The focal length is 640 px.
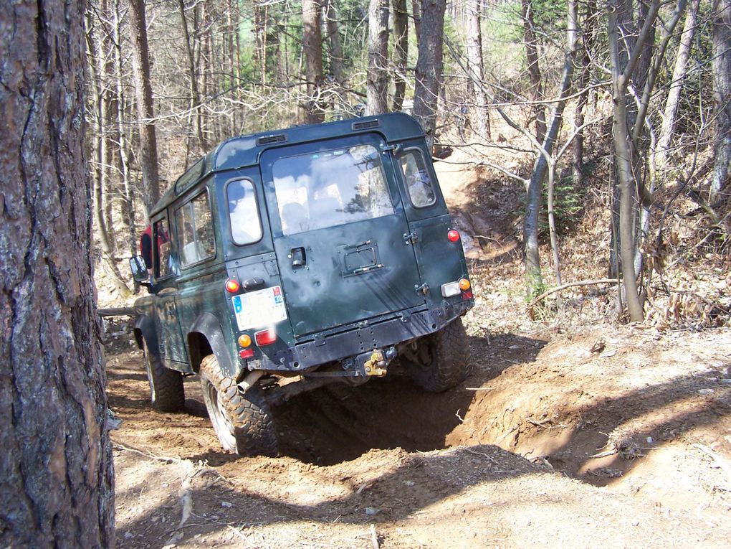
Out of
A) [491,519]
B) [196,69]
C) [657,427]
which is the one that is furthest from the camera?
[196,69]

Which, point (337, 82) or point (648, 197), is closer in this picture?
point (648, 197)

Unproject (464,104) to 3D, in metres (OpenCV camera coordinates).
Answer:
(1.32, -2.28, 8.59)

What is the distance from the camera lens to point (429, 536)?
134 inches

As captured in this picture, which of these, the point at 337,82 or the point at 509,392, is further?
the point at 337,82

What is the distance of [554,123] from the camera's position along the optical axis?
9.42m

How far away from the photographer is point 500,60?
1252cm

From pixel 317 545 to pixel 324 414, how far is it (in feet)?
13.3

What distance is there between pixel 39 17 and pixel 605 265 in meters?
11.3

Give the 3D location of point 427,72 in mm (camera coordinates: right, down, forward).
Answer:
(987, -3217, 10180)

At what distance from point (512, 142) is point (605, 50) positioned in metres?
8.50

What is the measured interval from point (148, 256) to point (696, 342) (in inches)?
224

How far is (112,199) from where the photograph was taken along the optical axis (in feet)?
58.8

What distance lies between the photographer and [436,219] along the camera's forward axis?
17.8ft

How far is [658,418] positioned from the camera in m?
4.77

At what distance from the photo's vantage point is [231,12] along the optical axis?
21.7 meters

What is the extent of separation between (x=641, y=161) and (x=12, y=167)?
21.2 ft

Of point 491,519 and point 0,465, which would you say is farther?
point 491,519

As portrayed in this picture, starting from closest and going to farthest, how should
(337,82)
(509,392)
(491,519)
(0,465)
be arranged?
(0,465), (491,519), (509,392), (337,82)

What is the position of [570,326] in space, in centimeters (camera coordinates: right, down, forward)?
(234, 60, 729)

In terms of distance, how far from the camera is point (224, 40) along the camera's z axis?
24.7 m

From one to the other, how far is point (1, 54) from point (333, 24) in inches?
671

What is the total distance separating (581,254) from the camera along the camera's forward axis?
13062 millimetres
